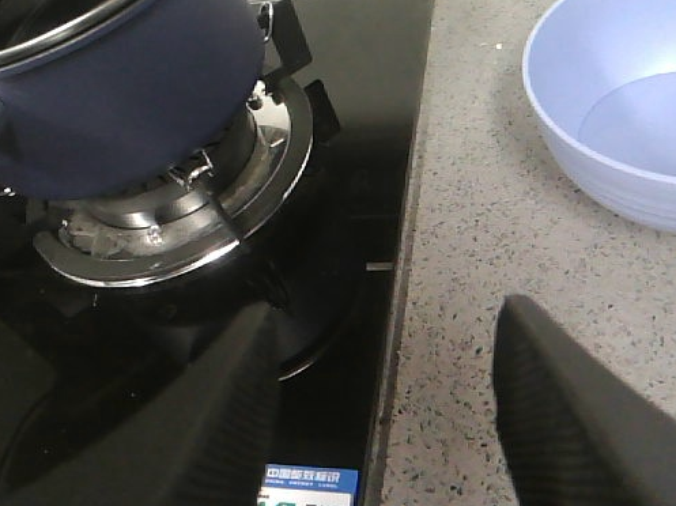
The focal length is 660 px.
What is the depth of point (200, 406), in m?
0.080
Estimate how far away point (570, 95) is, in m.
0.336
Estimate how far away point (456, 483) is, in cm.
25.8
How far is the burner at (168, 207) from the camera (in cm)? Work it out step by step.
Real size ≈ 16.0 cm
Endpoints: (53, 268), (312, 133)
Size in the image = sqrt((312 - 53)^2 + (268 - 133)^2) = 292 px
Distance from the camera = focal length * real size / size in the image = 660 * 16.0 / 292 = 36.2 cm
